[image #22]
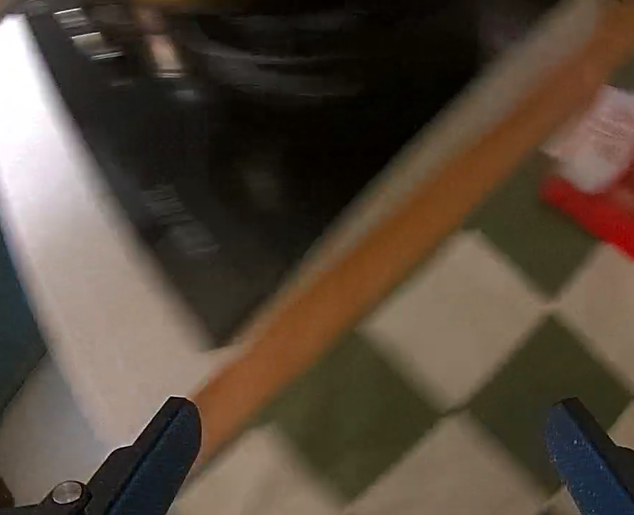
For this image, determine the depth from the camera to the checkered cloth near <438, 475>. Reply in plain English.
That's 19.7 cm.
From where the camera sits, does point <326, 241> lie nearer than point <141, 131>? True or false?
True
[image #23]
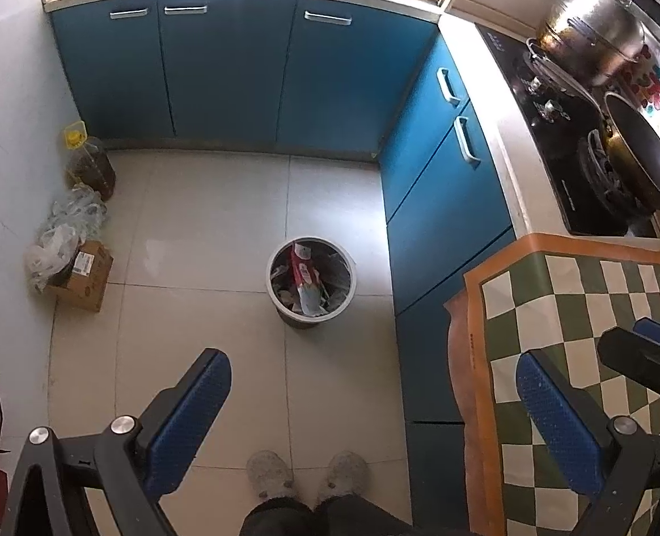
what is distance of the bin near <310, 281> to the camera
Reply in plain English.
Its depth is about 94.3 cm.
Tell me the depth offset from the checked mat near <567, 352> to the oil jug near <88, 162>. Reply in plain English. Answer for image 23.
The oil jug near <88, 162> is 54.3 cm farther back.
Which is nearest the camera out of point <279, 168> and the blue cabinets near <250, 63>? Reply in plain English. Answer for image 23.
The blue cabinets near <250, 63>.
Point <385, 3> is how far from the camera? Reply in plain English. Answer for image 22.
Point <385, 3> sits about 23.0 cm away.
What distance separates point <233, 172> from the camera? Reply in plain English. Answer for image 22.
Roughly 28.3 cm.
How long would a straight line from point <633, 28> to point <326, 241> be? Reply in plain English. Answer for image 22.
About 32.2 cm, straight-line.
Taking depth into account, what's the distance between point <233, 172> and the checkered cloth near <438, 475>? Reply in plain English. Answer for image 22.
Approximately 22.4 cm.
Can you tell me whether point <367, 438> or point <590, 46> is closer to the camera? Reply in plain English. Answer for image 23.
I'd say point <590, 46>.
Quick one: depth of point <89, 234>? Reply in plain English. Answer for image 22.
29.8 cm.
